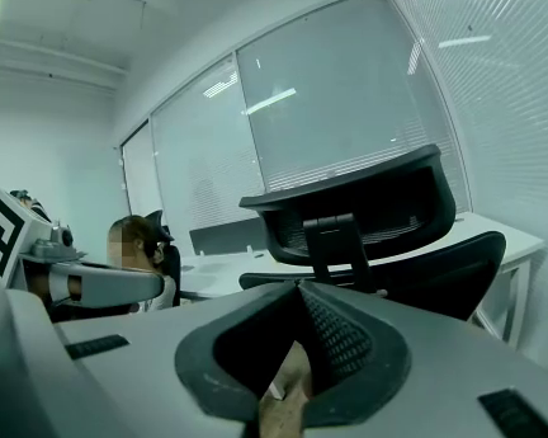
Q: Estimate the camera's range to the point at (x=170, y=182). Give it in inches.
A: 70.9 in
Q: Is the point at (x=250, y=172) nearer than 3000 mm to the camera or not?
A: Yes
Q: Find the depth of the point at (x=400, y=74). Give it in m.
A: 0.773 m
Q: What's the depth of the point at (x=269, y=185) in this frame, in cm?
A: 130.6 cm
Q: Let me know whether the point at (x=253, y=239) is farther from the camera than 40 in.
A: Yes
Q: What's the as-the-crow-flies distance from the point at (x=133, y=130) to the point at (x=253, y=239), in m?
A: 2.127 m
